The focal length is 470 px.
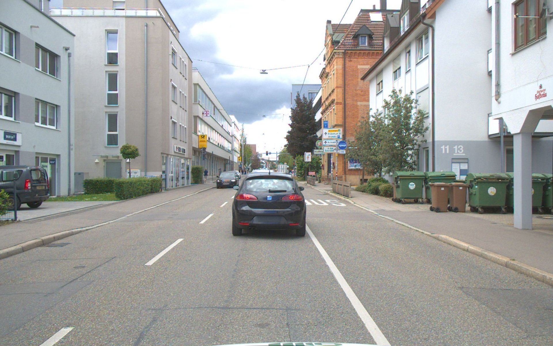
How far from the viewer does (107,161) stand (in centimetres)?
3306

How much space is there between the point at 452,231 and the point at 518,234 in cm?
145

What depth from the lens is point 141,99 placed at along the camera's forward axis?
3297cm

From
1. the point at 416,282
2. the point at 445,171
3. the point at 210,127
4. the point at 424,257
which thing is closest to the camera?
the point at 416,282

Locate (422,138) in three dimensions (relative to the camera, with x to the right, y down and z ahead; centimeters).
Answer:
(735, -157, 2423)

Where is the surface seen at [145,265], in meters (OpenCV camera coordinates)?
(-2.21, 1.48, 7.55)

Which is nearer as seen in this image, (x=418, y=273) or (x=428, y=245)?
(x=418, y=273)

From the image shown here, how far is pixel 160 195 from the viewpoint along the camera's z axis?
88.8 feet

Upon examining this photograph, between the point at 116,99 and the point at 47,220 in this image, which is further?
the point at 116,99

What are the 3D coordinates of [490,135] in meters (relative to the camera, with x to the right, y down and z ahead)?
(9.91, -1.58, 22.07)

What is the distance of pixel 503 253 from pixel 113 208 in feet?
49.3

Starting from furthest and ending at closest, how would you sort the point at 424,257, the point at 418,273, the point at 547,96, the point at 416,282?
the point at 547,96
the point at 424,257
the point at 418,273
the point at 416,282

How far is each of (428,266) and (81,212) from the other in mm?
13371

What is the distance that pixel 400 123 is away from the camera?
75.0 ft

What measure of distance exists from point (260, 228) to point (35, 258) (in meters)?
4.36

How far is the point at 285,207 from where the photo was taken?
10147mm

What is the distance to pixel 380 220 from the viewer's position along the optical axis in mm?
14917

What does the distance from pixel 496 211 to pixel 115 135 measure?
2965 centimetres

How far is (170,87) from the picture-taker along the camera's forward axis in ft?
117

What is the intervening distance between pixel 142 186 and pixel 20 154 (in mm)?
6216

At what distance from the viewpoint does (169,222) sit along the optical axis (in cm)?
1402

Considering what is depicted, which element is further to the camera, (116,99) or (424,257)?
(116,99)

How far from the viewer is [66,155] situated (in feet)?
89.7
